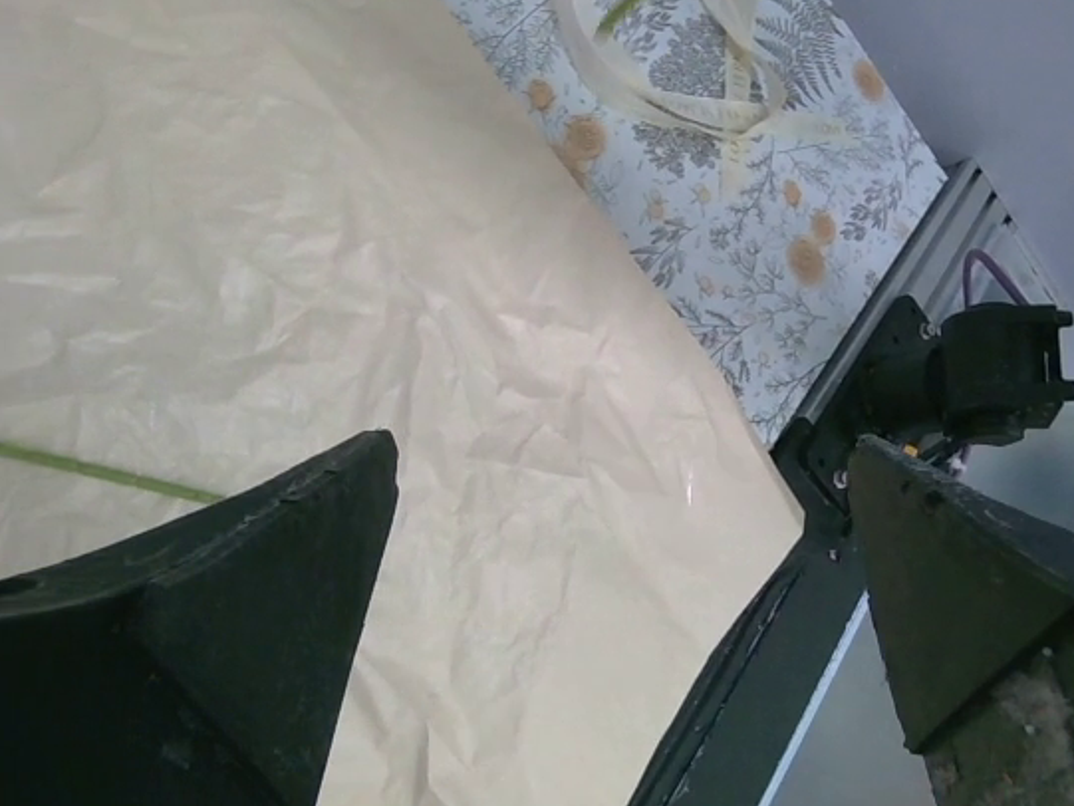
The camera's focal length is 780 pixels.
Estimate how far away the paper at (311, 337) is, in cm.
42.1
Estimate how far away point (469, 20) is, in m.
0.475
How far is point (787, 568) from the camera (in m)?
0.517
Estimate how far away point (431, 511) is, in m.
0.397
